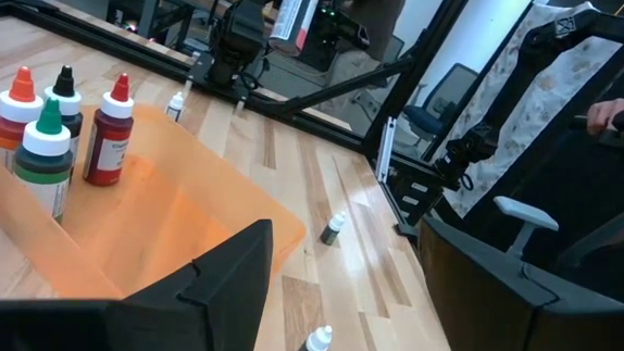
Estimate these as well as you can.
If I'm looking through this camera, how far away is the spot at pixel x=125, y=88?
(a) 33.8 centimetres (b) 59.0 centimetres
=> a
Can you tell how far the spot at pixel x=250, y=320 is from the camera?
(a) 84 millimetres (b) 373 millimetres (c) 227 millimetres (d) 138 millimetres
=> a
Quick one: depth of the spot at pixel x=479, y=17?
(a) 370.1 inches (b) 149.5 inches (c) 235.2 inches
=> b
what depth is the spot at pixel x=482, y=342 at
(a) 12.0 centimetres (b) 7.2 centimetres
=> b
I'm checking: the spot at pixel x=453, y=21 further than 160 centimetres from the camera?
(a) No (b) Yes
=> a
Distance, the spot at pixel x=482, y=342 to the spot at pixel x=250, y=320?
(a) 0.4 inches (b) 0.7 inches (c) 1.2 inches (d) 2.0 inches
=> d
